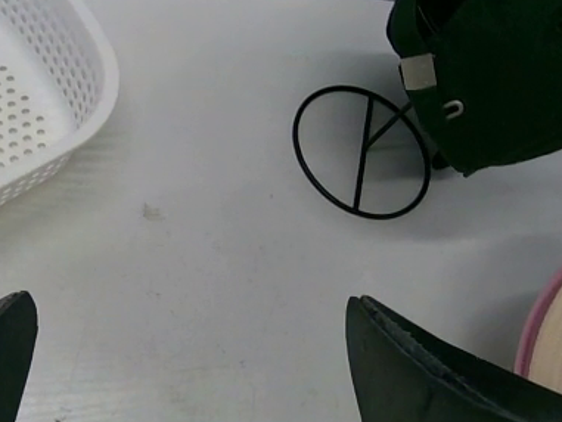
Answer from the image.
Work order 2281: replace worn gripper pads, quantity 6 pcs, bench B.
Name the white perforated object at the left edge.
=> A plastic basket
farther from camera: point (132, 316) than point (340, 238)? Reply YES or NO.
=> NO
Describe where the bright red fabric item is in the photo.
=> The fabric item is dark green, not bright red, and it is at the top right.
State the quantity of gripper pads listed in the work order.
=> 6 pcs
what depth is point (466, 3) at
Reply in plain English.
=> The z-distance from the camera to point (466, 3) is 14.5 inches.
For point (547, 39) and point (124, 242), which is farther from the camera? Reply in plain English.
=> Comparing point (124, 242) and point (547, 39), the more distant object is point (124, 242).
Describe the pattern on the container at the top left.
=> Rows of small round holes
camera to the white basket near (89, 99) distance pls
Reply in plain English.
=> The white basket near (89, 99) has a depth from the camera of 16.2 inches.
